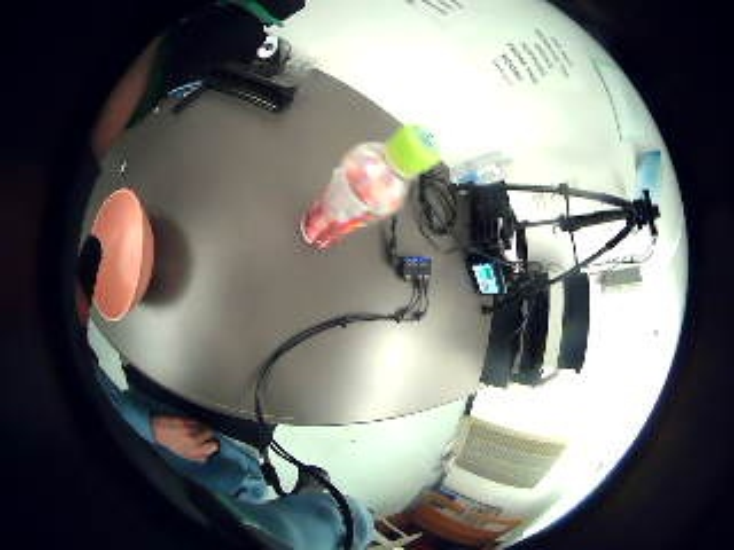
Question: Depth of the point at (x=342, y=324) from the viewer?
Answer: Roughly 25.0 cm

